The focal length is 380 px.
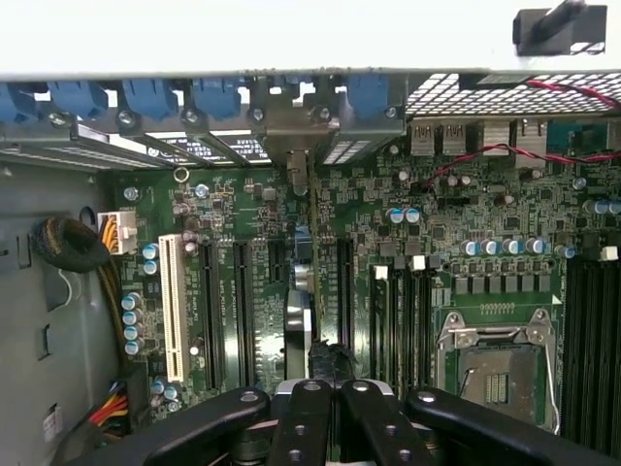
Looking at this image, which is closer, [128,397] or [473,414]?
[473,414]

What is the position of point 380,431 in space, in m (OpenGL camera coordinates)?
(0.015, -0.042, -0.083)

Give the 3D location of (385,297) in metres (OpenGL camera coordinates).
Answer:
(0.045, -0.036, -0.227)

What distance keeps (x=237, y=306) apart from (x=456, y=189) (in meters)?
0.15

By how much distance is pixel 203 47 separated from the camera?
0.249ft

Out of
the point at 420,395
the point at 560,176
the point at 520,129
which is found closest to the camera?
the point at 420,395

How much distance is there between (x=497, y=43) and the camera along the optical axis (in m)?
0.08

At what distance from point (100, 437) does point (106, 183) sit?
0.448 ft

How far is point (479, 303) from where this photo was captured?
0.776 feet

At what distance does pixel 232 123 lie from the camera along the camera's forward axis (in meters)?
0.12

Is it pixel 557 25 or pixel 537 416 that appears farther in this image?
pixel 537 416

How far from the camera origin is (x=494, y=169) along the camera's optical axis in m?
0.23

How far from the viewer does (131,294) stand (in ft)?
0.74

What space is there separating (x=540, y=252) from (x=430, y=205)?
7.3 centimetres

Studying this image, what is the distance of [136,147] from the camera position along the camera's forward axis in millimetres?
155

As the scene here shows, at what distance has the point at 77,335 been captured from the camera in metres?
0.20

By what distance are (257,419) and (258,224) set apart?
14.6 centimetres

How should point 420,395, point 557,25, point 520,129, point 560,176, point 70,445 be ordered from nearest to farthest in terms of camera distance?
point 557,25 < point 420,395 < point 70,445 < point 520,129 < point 560,176

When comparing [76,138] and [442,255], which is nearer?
[76,138]

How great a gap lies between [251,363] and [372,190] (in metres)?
0.13

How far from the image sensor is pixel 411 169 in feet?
0.74

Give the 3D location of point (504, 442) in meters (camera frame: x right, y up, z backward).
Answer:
(0.042, -0.044, -0.082)

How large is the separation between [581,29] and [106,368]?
0.26 m
